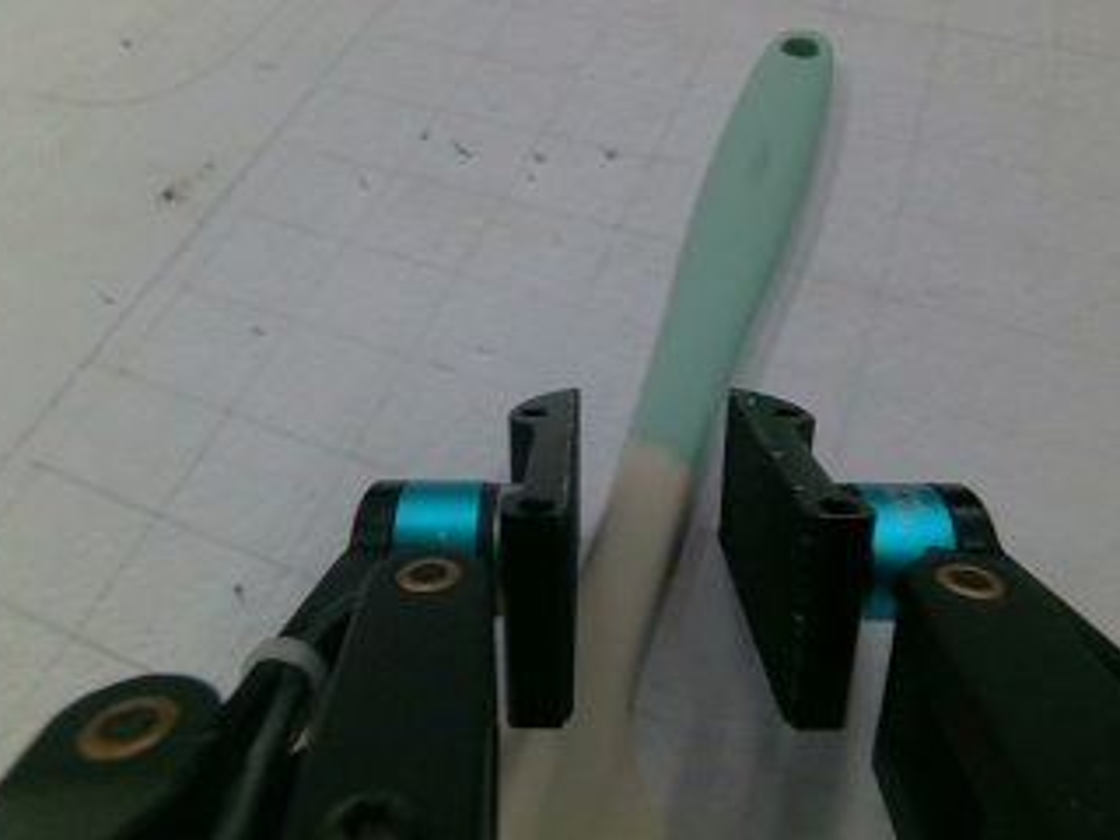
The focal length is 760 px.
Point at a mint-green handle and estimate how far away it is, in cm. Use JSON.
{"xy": [757, 176], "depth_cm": 14.4}
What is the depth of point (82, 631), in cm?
10.9
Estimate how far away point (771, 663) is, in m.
0.08
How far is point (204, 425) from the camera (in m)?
0.13
